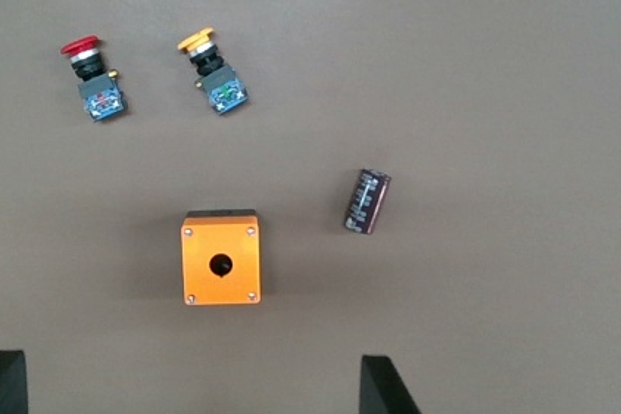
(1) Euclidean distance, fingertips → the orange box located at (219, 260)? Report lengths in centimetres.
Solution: ~38.0 centimetres
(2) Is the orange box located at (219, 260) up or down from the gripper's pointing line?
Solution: down
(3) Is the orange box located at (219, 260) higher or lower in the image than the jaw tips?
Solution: higher
